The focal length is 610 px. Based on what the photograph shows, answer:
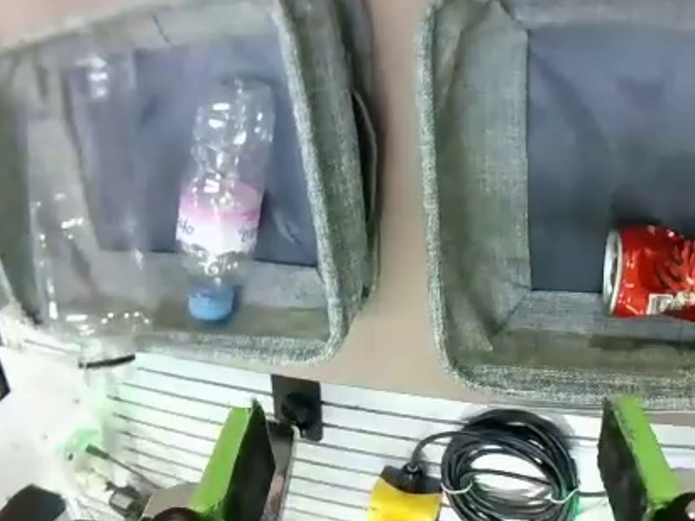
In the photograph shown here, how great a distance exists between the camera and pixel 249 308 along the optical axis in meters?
0.436

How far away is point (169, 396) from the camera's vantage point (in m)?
0.750

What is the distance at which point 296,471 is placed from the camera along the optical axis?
28.13 inches

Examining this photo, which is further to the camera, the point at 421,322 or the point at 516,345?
the point at 421,322

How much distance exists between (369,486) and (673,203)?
49.8 cm

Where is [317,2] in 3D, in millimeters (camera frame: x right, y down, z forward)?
(-18, -133, 297)

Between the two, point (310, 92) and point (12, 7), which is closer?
point (310, 92)

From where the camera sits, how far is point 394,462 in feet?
2.135

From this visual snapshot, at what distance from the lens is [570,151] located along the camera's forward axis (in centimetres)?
33.0

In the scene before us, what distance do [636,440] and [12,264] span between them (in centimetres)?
46.4

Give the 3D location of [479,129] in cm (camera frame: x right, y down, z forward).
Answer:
(7.4, -7.5, 33.5)

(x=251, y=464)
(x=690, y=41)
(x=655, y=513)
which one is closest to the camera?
(x=655, y=513)

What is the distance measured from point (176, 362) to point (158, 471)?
0.682 feet

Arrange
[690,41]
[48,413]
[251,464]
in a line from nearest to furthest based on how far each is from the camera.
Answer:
[251,464]
[690,41]
[48,413]

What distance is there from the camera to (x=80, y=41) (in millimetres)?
383

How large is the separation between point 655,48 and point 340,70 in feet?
0.567

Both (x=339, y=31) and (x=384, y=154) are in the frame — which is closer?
(x=339, y=31)

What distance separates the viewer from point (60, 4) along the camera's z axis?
439 millimetres

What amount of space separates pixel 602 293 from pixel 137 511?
0.758 meters

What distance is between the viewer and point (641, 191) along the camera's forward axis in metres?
0.322

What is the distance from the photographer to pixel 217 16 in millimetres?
352

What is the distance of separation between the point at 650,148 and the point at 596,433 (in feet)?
1.112

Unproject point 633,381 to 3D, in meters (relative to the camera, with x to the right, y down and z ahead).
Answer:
(0.151, 0.066, 0.297)
